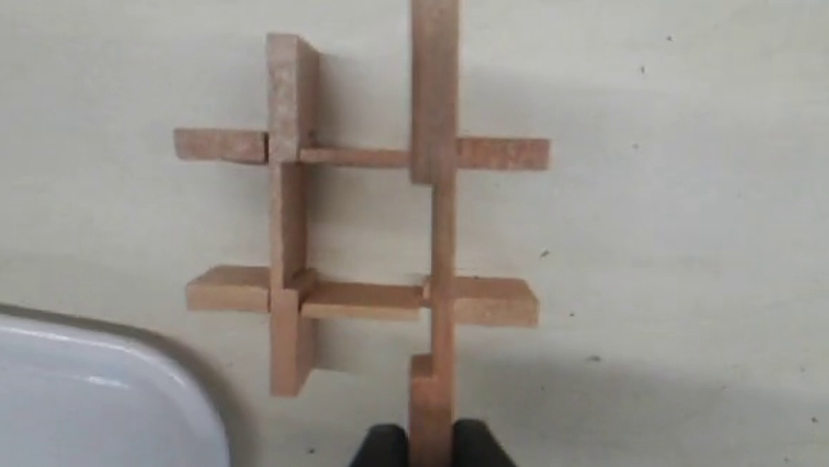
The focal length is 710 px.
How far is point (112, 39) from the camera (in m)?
0.162
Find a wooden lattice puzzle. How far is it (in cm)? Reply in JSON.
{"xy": [288, 289], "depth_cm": 14.9}
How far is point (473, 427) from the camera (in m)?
0.115
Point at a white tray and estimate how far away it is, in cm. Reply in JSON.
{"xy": [86, 447], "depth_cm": 18.4}
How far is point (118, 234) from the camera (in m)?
0.172
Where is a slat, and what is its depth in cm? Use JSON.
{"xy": [230, 288], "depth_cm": 14.9}
